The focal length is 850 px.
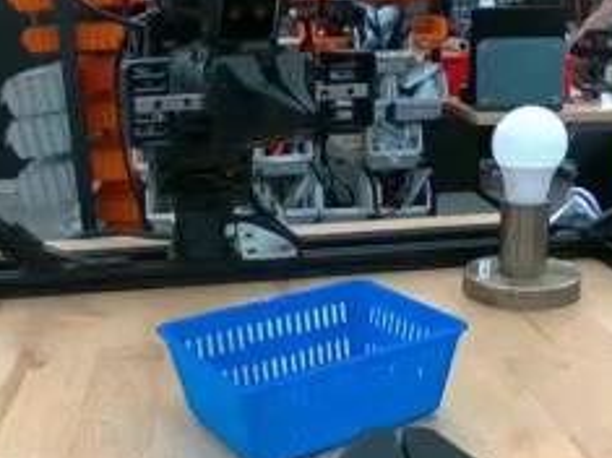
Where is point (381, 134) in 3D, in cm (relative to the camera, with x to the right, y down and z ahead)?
(20.3, -24.8, 228.6)

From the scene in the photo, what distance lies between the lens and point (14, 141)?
2.70m

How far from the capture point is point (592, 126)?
223.6 cm

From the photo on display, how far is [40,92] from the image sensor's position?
8.662ft

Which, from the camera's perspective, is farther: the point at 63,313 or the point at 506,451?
the point at 63,313

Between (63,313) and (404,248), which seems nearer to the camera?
(63,313)

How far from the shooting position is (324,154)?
232.6 centimetres

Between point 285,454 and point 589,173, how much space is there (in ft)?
6.98

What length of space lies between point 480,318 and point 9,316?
381mm

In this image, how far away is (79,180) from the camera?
101.53 inches

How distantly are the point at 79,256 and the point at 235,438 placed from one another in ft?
1.22

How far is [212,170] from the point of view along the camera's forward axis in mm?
739

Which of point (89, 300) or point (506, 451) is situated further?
point (89, 300)

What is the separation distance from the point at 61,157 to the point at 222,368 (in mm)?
2289

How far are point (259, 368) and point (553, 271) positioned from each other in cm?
29.2

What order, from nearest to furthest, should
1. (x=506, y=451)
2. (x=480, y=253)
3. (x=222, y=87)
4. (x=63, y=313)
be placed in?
(x=506, y=451) < (x=222, y=87) < (x=63, y=313) < (x=480, y=253)

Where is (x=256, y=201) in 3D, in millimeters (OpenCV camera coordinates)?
(-44, -23, 766)

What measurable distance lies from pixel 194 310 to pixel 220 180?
124mm

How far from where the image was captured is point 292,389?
428mm

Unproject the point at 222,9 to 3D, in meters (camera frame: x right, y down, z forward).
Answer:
(-0.056, -0.146, 0.583)

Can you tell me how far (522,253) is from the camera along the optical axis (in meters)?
0.69

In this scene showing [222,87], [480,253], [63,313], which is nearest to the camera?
[222,87]

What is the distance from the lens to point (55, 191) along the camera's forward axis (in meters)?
2.72
